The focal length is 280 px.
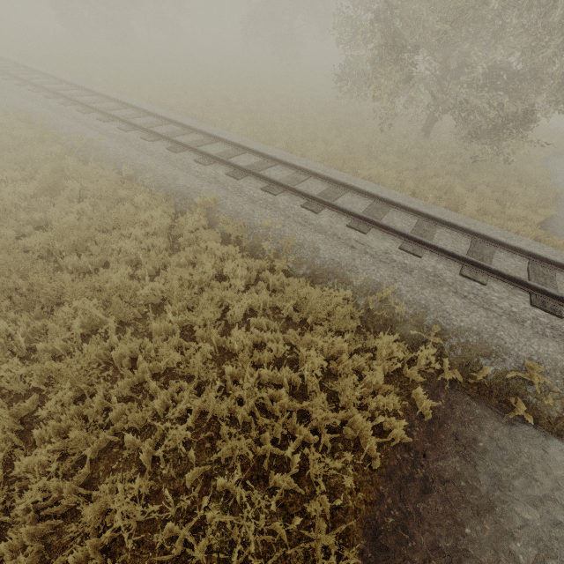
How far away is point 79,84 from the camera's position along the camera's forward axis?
1548 centimetres

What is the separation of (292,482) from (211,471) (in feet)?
3.48

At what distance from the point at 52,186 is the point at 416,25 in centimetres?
1404

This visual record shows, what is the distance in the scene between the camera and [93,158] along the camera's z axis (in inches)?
372

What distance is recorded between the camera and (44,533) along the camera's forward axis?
9.96ft

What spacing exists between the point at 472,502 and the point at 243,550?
3.08 m

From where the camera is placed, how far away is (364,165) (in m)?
11.6

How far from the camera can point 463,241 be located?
738 centimetres

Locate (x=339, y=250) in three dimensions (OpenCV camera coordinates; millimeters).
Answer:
(1371, -743, 6699)

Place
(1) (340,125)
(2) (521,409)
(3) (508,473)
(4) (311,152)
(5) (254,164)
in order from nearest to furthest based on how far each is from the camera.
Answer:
(3) (508,473)
(2) (521,409)
(5) (254,164)
(4) (311,152)
(1) (340,125)

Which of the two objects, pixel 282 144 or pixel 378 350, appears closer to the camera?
pixel 378 350

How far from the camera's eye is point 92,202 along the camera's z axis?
7844 millimetres

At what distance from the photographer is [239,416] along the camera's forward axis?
389 cm

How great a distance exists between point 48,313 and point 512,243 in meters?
10.4

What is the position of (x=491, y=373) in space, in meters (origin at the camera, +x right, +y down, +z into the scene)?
(3.69, 1.61, 4.97)

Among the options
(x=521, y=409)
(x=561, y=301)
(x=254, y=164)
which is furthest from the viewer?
(x=254, y=164)

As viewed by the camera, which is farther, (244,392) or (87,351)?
(87,351)

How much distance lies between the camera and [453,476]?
3.96m

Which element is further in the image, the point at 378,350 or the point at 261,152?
the point at 261,152

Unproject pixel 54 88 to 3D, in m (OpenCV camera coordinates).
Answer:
(-11.15, -9.47, 13.80)

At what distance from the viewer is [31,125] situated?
1089 centimetres

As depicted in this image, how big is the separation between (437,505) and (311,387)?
2149 millimetres

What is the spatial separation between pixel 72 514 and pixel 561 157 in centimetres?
2794
